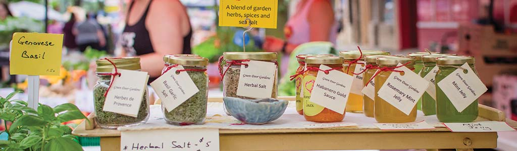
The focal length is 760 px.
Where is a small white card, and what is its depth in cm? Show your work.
Position in the image: (404, 126)
Edge pixels: (375, 126), (433, 127)
Size in the image = sqrt((433 - 375)^2 + (127 - 126)^2) = 58 px
Actual size: about 8.6 cm
Depth = focal length * actual size / size in the image = 760 * 8.6 / 58 = 112.7 cm
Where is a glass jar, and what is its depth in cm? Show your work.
Position in the image: (103, 87)
Edge pixels: (112, 58), (120, 126)
Size in the image = sqrt((120 - 112)^2 + (126 - 58)^2) = 68 px
Actual size: about 10.0 cm
Depth = focal length * actual size / size in the image = 760 * 10.0 / 68 = 111.8 cm
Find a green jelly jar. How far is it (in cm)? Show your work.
Position in the image: (445, 101)
Edge pixels: (450, 56), (455, 122)
Size in the image = sqrt((455 - 450)^2 + (122 - 56)^2) = 66 px
Actual size: about 10.0 cm
Depth = focal length * actual size / size in the image = 760 * 10.0 / 66 = 115.2 cm
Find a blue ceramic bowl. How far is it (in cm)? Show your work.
Position in the image: (255, 109)
Edge pixels: (224, 106), (285, 110)
Size in the image = sqrt((285 - 224)^2 + (110 - 106)^2) = 61 px
Actual size: about 8.9 cm
Depth = focal length * actual size / size in the image = 760 * 8.9 / 61 = 110.9 cm
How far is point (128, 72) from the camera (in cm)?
111.2
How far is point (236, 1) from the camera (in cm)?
124.5
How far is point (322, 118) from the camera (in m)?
1.154
